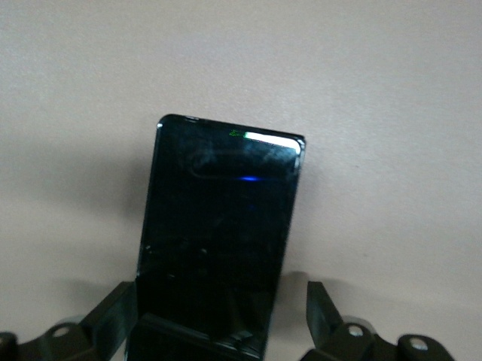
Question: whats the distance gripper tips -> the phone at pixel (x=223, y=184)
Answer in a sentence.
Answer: The straight-line distance between the gripper tips and the phone is 65 mm.

